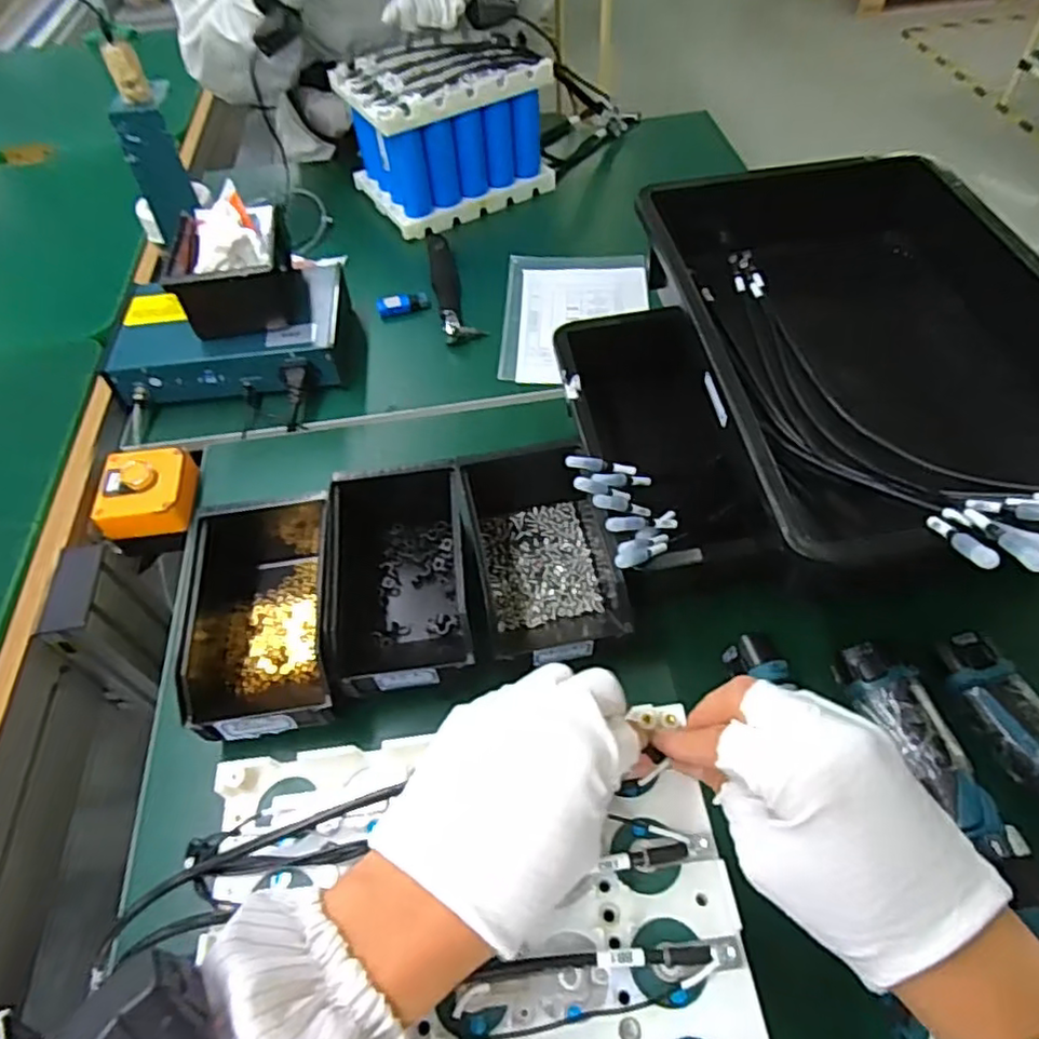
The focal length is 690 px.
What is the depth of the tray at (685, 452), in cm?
60.3
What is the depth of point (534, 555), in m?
0.523
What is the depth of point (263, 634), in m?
0.505
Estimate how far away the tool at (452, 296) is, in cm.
83.3
